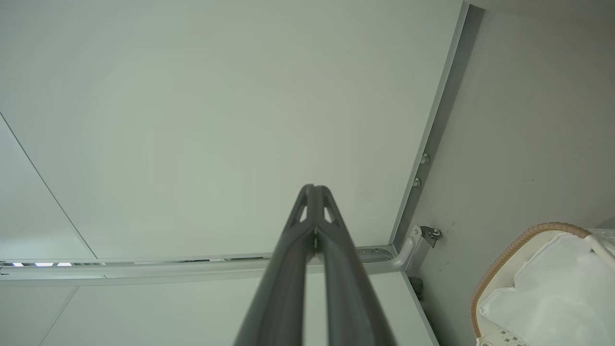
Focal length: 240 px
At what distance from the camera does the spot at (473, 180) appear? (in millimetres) 615
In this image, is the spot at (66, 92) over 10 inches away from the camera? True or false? True
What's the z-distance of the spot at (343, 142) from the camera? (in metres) 0.705
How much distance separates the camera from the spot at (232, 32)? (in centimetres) 53.5
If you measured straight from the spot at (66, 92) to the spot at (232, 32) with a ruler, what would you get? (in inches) 17.2
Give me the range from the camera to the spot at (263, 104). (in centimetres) 62.6
